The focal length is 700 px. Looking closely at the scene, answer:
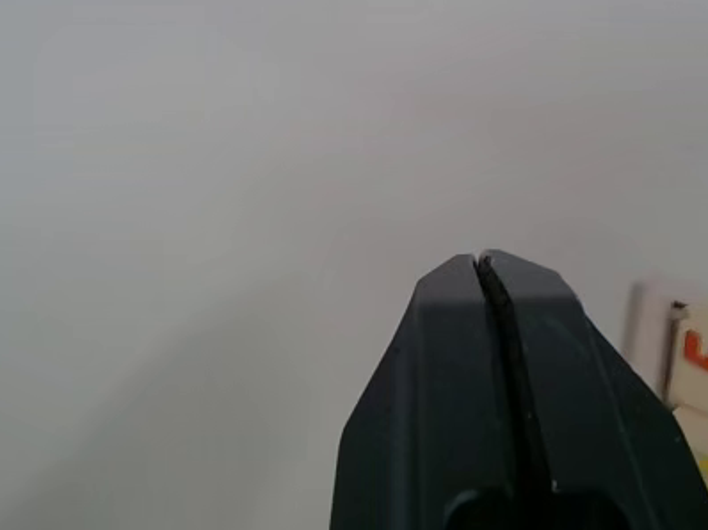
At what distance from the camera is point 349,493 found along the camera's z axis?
0.208ft

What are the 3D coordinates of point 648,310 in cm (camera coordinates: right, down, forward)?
(8.6, 1.3, 20.0)

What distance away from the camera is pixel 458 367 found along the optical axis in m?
0.069

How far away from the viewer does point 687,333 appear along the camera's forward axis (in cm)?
19.4

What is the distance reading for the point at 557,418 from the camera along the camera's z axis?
0.210 ft

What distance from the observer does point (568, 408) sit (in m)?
0.065

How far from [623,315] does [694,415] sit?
3.4 cm

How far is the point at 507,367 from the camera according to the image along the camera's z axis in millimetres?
72

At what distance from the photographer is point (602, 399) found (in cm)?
6.6

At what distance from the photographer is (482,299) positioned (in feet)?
0.257

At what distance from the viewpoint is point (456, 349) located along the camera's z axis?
7.1cm

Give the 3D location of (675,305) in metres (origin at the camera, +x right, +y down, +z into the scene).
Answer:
(0.095, 0.012, 0.202)

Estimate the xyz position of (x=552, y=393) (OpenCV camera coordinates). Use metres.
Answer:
(0.019, 0.012, 0.066)
